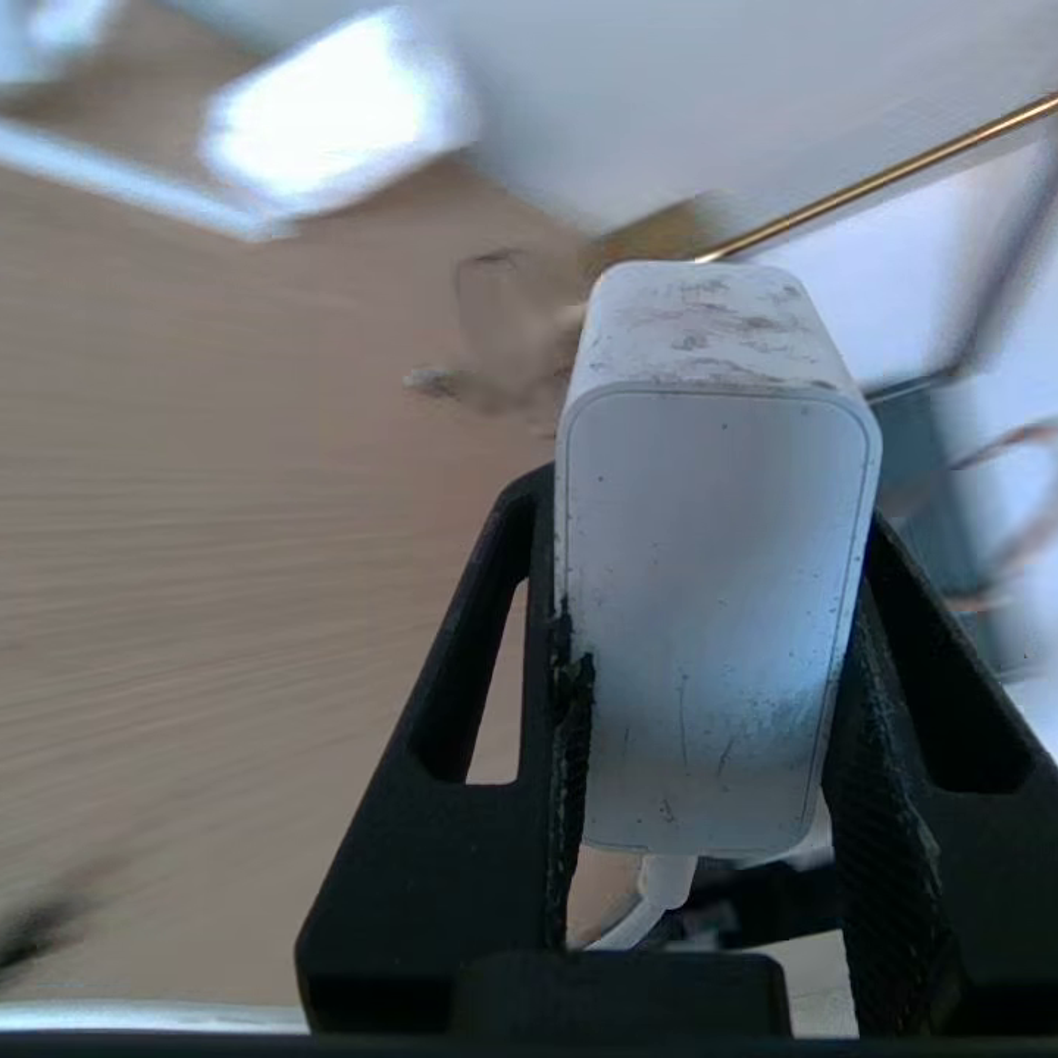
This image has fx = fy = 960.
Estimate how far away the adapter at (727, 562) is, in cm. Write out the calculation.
True size ≈ 2.9 cm
Endpoints: (554, 552), (860, 571)
Apparent size = √((860 - 554)² + (571 - 552)²) = 307 px
Depth = focal length × true size / apparent size = 960 × 2.9 / 307 = 9.1 cm
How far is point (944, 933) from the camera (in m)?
0.067
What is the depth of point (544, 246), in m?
0.768
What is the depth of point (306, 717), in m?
0.432
